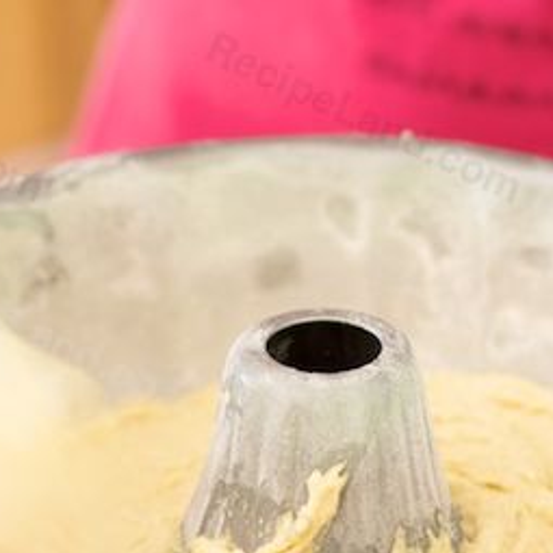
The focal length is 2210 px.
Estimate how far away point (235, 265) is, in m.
0.564
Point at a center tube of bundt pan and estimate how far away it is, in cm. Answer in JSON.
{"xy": [319, 430], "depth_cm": 47.3}
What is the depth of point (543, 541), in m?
0.497
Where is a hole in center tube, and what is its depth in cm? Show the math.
Location: (324, 345)
Edges: (265, 345), (380, 348)
Apparent size = √((380 - 265)² + (348 - 345)²) = 115 px
Physical size ≈ 2.6 cm
Distance = focal length × physical size / apparent size = 2210 × 2.6 / 115 = 50.0 cm
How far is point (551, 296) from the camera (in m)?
0.556
